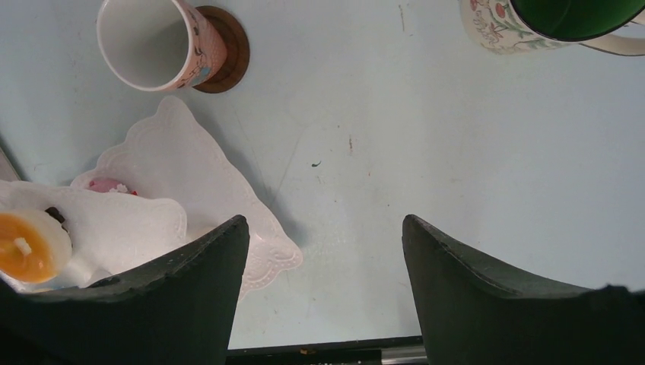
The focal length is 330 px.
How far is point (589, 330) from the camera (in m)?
0.047
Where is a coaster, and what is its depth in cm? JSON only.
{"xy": [229, 75], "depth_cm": 36.1}
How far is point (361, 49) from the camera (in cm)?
34.6
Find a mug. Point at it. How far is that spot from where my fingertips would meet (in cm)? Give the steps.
Where the fingertips would meet: pixel (323, 222), depth ~ 14.9 cm
Mug: pixel (511, 26), depth ~ 24.3 cm
Forward = object depth - fingertip depth = 24.3 - 14.9 = 9.4 cm
Right of the fingertips ~ 14.0 cm
Down from the fingertips ~ -13.5 cm
Total distance = sqrt(forward**2 + right**2 + down**2) = sqrt(9.4**2 + 14.0**2 + (-13.5)**2) = 21.6 cm
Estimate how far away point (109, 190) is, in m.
0.385
